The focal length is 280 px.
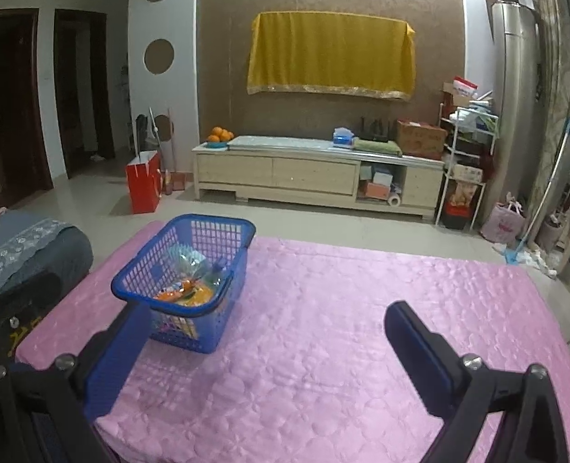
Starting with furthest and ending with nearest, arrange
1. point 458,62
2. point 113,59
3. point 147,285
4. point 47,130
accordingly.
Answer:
point 113,59 > point 47,130 > point 458,62 > point 147,285

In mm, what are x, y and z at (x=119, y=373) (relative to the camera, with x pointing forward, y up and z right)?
(76, -50, -56)

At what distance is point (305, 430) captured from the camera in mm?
304

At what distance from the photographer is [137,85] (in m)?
1.90

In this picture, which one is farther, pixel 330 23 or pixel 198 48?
pixel 198 48

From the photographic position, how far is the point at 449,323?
46.4 centimetres

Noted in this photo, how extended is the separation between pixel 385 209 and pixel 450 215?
1.514 feet

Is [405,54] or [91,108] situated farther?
[91,108]

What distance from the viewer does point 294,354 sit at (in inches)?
16.59

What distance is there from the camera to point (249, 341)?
1.440ft

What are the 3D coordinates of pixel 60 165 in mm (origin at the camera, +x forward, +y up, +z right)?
(2283, 710, -2448)

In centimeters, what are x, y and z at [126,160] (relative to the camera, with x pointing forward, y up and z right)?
(291.7, 84.8, -190.2)

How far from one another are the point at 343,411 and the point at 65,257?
0.85 metres

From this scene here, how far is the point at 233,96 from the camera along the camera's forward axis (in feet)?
6.31

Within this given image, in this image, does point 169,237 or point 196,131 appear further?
point 196,131

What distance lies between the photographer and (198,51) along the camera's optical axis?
1774mm

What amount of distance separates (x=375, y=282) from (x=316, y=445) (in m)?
0.37

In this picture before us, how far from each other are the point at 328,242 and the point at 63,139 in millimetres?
2988

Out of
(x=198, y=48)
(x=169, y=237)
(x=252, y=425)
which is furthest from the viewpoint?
(x=198, y=48)

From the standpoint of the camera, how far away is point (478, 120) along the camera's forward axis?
1348mm

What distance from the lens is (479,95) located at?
58.03 inches

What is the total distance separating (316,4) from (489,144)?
4.940ft

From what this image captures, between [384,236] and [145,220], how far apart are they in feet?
4.95
